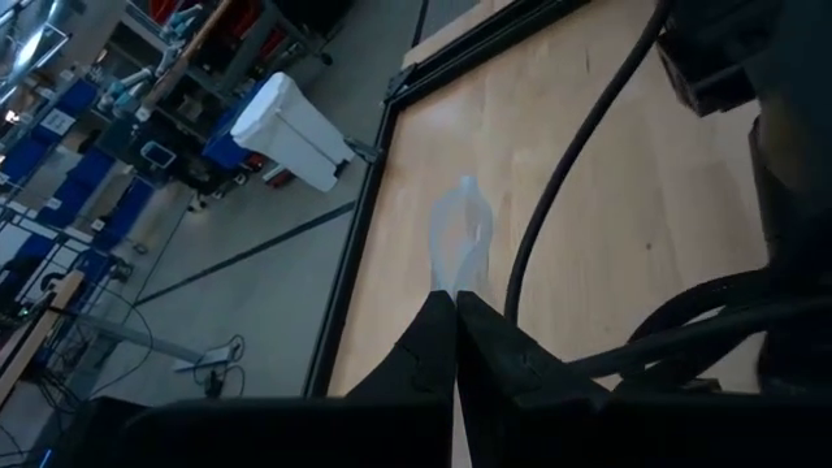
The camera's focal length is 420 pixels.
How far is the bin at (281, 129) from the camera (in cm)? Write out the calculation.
True span ≈ 59.7 cm
Edge pixels: (251, 102), (342, 162)
Span in pixels = √((342 - 251)² + (162 - 102)²) = 109 px
Depth = focal length · true span / span in pixels = 420 · 59.7 / 109 = 230.0 cm
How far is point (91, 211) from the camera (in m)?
4.20
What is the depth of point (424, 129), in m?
0.60
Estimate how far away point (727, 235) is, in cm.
27.0
